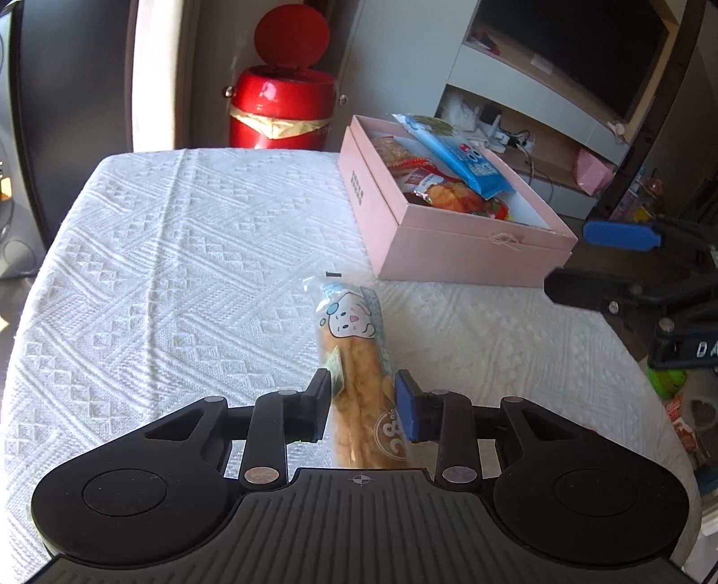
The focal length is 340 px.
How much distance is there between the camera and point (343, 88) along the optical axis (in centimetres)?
109.4

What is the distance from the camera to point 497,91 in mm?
1252

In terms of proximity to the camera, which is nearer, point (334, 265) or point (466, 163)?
point (334, 265)

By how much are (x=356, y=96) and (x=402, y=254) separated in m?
1.155

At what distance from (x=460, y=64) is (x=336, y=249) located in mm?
1322

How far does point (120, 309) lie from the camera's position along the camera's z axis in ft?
0.587

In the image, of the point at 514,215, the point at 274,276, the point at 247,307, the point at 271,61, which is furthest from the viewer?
the point at 271,61

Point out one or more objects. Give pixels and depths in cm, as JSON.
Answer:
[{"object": "dark screen", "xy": [579, 50], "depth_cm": 119.9}, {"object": "red bin", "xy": [282, 108], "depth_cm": 62.0}, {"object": "blue pack", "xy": [458, 153], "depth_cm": 32.2}, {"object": "pink box", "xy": [449, 252], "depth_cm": 25.5}]

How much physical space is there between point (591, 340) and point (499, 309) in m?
0.123

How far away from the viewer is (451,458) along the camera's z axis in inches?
2.65

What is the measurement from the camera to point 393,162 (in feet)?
0.966

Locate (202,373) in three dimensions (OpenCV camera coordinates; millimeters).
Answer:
(-88, 43, 171)

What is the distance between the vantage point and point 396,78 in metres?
1.107

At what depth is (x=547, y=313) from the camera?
0.297m

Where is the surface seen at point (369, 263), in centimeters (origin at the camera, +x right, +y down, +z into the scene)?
(0.7, -2.7, 27.4)

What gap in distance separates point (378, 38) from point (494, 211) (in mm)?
1076

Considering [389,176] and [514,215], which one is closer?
[389,176]

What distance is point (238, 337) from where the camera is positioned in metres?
0.194
